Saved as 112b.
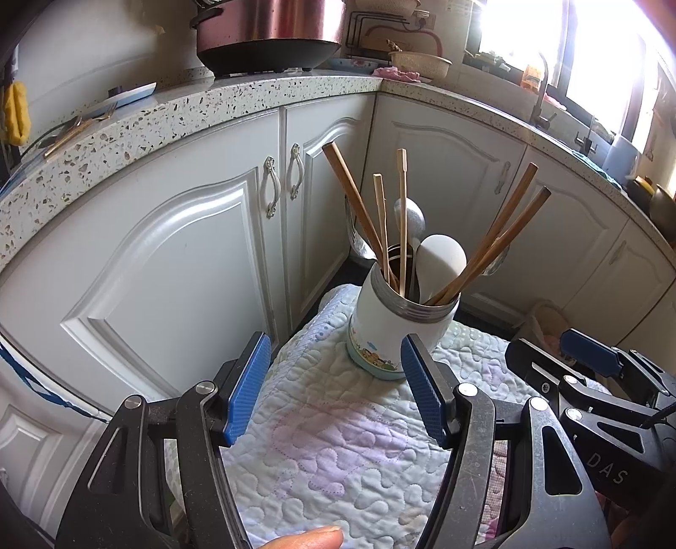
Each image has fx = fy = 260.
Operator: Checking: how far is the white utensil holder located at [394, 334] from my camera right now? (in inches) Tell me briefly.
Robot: Approximately 8.7 inches.
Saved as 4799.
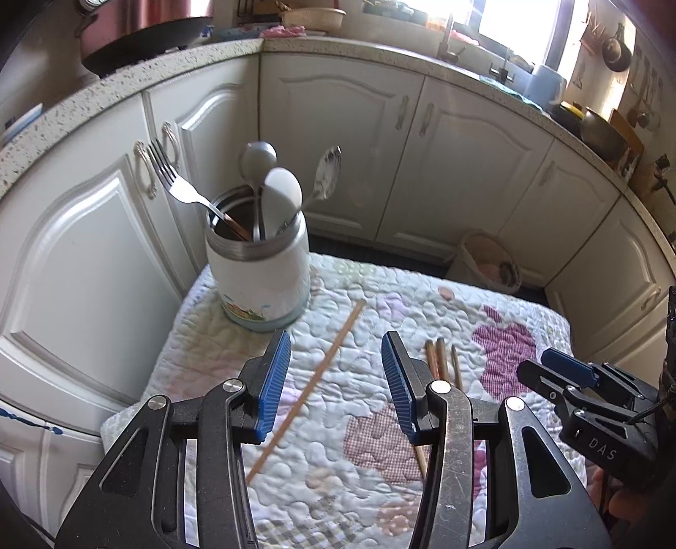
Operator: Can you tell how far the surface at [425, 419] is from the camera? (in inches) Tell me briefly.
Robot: 2.7 inches or so.
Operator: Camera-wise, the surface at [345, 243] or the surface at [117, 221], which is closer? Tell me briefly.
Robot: The surface at [117, 221] is closer.
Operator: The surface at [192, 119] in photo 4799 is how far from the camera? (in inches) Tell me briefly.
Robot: Around 15.1 inches.
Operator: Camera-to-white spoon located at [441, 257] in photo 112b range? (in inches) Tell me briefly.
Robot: Maybe 9.1 inches.
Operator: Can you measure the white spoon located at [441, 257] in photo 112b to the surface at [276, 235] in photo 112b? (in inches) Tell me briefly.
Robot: They're about 12.9 inches apart.
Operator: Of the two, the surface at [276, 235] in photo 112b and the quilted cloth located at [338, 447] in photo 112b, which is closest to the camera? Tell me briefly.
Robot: Should be the quilted cloth located at [338, 447] in photo 112b.
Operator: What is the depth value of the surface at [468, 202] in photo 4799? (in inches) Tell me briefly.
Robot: The depth is 31.0 inches.
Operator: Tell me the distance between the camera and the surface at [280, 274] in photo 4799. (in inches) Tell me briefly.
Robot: 8.5 inches.
